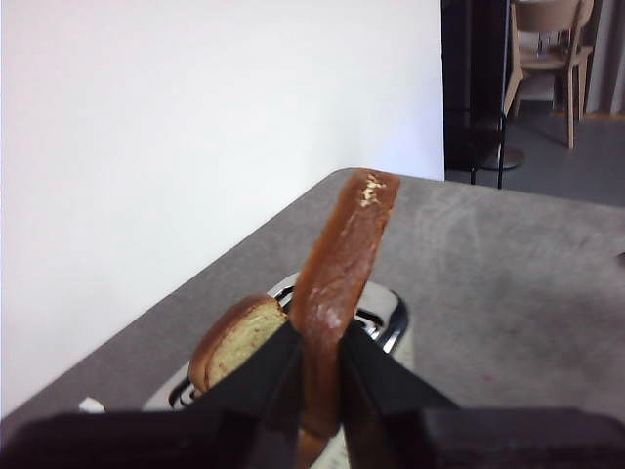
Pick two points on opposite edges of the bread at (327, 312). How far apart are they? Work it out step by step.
Real span: about 7.1 cm
Edge pixels: (300, 421), (363, 169)
Span in pixels = sqrt((363 - 300)^2 + (421 - 169)^2) = 260 px
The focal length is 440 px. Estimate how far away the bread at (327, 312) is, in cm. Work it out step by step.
Distance = focal length * real span / span in pixels = 440 * 7.1 / 260 = 12.0 cm
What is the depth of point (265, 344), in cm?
10.6
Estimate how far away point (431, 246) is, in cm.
79.4
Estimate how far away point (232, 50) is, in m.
0.794
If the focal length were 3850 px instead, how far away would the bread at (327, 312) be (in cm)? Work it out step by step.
Distance = focal length * real span / span in pixels = 3850 * 7.1 / 260 = 105.1 cm
